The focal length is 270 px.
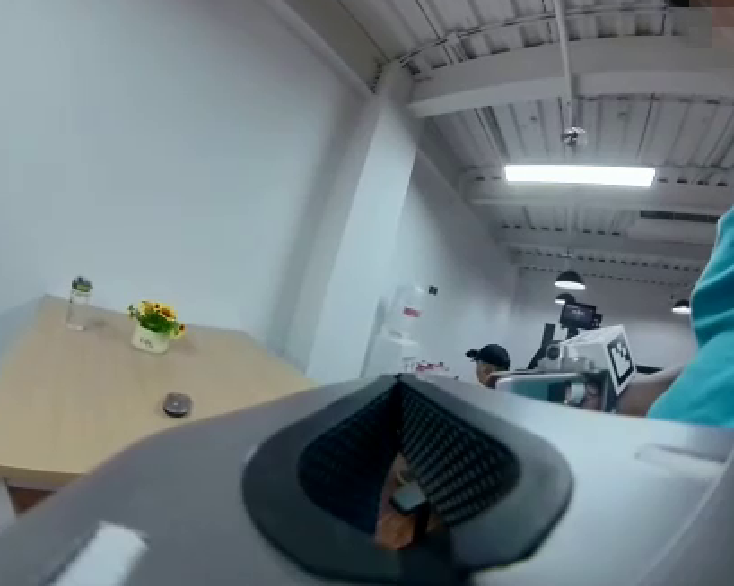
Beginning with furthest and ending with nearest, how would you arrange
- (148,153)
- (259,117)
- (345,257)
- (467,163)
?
1. (467,163)
2. (345,257)
3. (259,117)
4. (148,153)

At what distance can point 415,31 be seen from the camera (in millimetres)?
1349

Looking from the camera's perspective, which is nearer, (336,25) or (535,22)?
(535,22)

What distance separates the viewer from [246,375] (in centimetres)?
95.6

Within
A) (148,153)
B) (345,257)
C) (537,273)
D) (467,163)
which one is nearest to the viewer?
(148,153)

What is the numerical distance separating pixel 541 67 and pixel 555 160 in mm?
1477

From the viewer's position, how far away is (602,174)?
137.5cm

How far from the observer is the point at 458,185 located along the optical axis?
3018 mm

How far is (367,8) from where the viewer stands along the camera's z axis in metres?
1.232

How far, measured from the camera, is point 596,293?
412.6cm

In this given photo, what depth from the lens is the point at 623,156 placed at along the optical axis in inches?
70.15

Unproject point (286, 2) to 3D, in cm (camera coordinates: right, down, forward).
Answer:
(-50.9, -162.6, 100.1)

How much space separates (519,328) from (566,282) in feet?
4.873

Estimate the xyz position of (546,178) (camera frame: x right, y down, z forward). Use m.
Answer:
(1.369, -0.840, 1.693)

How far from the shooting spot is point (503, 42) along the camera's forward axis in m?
1.217

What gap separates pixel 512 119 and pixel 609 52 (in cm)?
112.6

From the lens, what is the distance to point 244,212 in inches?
53.44

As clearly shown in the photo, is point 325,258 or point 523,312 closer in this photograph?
point 325,258

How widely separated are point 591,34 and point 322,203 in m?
2.109

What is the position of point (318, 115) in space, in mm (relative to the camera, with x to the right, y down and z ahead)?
(-333, -1137, 1519)

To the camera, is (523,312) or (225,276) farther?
(523,312)

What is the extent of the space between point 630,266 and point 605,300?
0.802 meters

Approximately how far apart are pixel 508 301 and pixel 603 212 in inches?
98.59
